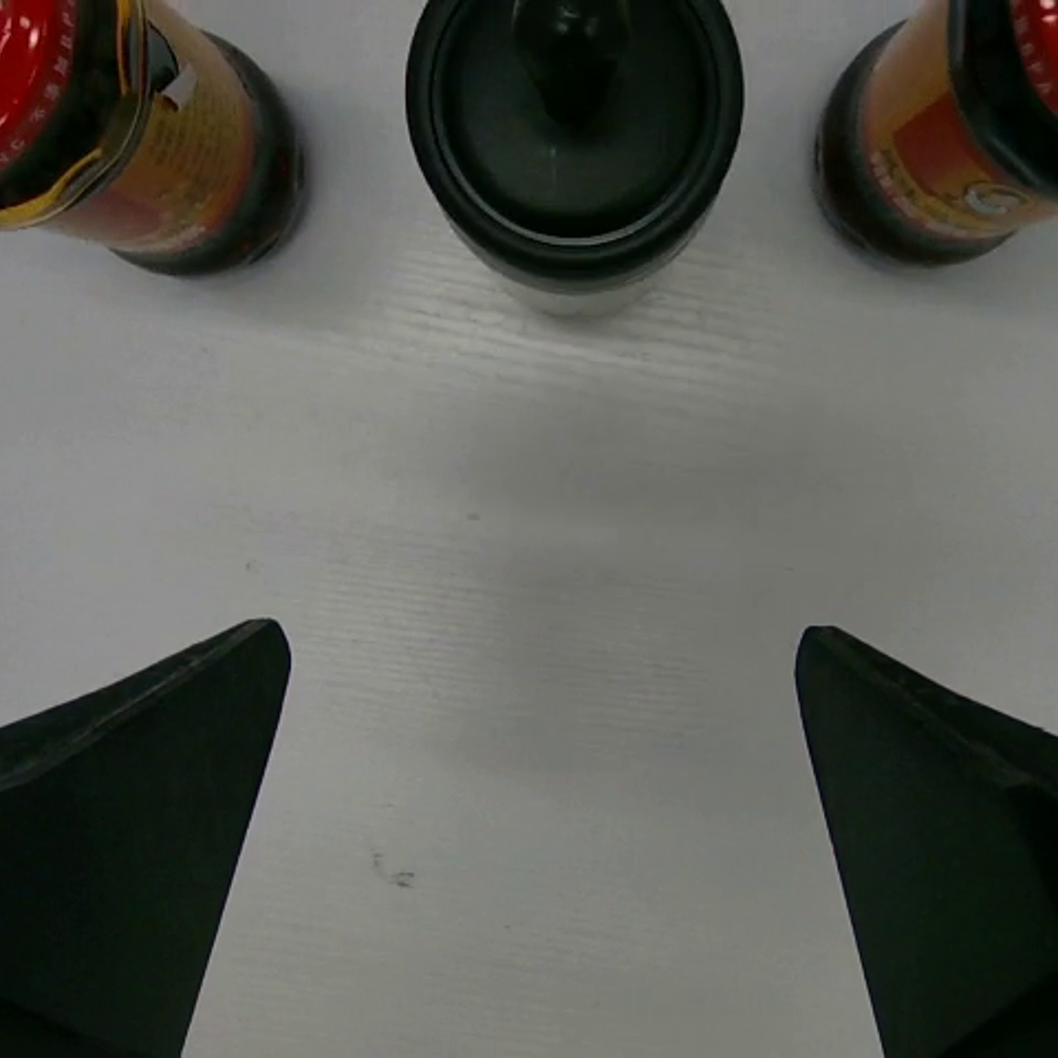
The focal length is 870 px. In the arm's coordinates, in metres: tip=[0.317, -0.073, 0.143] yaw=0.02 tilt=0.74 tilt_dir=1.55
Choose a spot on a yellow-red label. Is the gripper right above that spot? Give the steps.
Yellow-red label: pixel (937, 177)
Going straight down, the gripper lands at: (544, 539)
Gap right in the picture: about 0.089 m
Gap up in the picture: about 0.092 m
Picture right, in the arm's axes = (cos(yaw), sin(yaw)) = (cos(0.02), sin(0.02)) = (1.000, 0.020)
Picture up, in the arm's axes = (-sin(yaw), cos(yaw)) = (-0.020, 1.000)
Move = gap right * picture right + gap up * picture up = 0.089 * (1.000, 0.020) + 0.092 * (-0.020, 1.000) = (0.087, 0.094) m
Target = tip + move = (0.317, -0.073) + (0.087, 0.094) = (0.404, 0.021) m
Length of the move = sqrt(0.087^2 + 0.094^2) = 0.128 m
Lined up (within 0.02 m)? 0.128 >= 0.02, so no
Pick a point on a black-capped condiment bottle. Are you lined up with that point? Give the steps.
Black-capped condiment bottle: pixel (574, 122)
Going straight down, the gripper lands at: (544, 539)
Gap right in the picture: about 0.006 m
Gap up in the picture: about 0.090 m
Picture right, in the arm's axes = (cos(yaw), sin(yaw)) = (cos(0.02), sin(0.02)) = (1.000, 0.020)
Picture up, in the arm's axes = (-sin(yaw), cos(yaw)) = (-0.020, 1.000)
Move = gap right * picture right + gap up * picture up = 0.006 * (1.000, 0.020) + 0.090 * (-0.020, 1.000) = (0.004, 0.090) m
Target = tip + move = (0.317, -0.073) + (0.004, 0.090) = (0.321, 0.017) m
Length of the move = sqrt(0.004^2 + 0.090^2) = 0.090 m
Lined up (within 0.02 m)? 0.090 >= 0.02, so no
